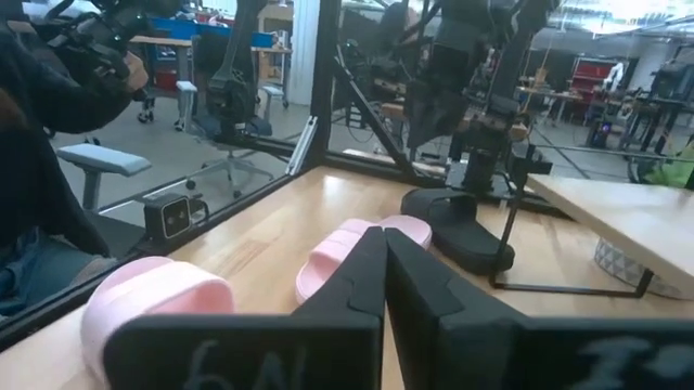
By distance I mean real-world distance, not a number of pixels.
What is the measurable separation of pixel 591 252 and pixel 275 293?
1.585ft

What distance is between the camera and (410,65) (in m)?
0.420

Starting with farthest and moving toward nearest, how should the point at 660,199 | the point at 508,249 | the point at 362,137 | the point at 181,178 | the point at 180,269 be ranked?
the point at 181,178 > the point at 362,137 > the point at 508,249 > the point at 660,199 > the point at 180,269

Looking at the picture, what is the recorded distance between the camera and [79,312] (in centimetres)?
31.2

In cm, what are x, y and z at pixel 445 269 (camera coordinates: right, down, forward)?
(2.2, 1.6, 7.7)

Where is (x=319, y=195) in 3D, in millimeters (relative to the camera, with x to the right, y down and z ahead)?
(-48, -1, 632)

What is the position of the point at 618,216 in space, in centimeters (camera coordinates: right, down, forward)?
(22.5, 1.7, 28.8)

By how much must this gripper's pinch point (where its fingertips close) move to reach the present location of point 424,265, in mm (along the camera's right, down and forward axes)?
(7, -3, -30)

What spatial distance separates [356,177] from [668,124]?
4633mm

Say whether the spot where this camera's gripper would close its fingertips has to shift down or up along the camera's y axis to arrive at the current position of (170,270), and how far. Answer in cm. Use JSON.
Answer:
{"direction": "down", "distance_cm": 4.4}

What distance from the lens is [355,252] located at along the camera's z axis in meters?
0.086

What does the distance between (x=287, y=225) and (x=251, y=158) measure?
2708 millimetres

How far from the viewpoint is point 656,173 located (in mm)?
450

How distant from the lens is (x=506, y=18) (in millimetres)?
442

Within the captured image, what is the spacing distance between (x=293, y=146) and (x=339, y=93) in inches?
6.63

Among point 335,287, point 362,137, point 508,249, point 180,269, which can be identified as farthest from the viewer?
point 362,137

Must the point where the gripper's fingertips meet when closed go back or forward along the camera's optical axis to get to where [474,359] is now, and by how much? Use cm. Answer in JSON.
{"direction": "back", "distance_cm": 6.3}

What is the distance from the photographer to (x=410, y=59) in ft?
1.372

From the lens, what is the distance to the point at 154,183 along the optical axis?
7.983 feet

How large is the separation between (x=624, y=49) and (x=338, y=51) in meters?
4.635

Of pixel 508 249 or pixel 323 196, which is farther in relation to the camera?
pixel 323 196

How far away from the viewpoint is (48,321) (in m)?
0.302

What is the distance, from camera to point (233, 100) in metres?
0.893

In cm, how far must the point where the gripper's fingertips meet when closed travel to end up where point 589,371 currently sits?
7.5

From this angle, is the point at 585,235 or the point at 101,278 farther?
the point at 585,235

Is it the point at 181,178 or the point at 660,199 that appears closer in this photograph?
the point at 660,199

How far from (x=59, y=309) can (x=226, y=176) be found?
2620 millimetres
